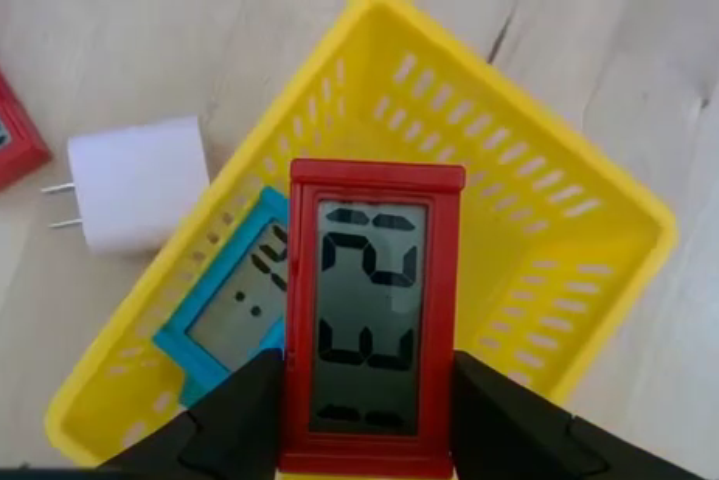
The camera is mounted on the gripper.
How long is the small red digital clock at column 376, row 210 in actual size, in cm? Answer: 6.0 cm
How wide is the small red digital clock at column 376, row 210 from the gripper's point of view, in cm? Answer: 3.3 cm
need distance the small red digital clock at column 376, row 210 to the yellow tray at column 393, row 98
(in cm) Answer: 8.4 cm
